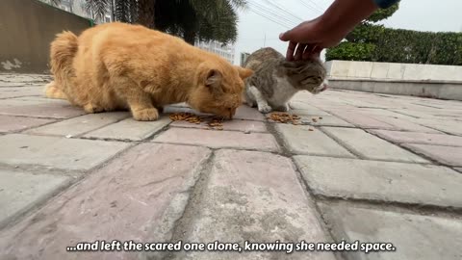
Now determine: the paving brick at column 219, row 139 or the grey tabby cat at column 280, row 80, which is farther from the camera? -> The grey tabby cat.
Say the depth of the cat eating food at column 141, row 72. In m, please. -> 0.638 m.
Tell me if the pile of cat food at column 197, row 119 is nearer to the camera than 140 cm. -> Yes.
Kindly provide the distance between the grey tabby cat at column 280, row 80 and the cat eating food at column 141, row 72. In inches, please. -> 16.3 in.
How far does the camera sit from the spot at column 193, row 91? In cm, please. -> 67.7 cm.
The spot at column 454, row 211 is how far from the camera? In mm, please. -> 358 mm.
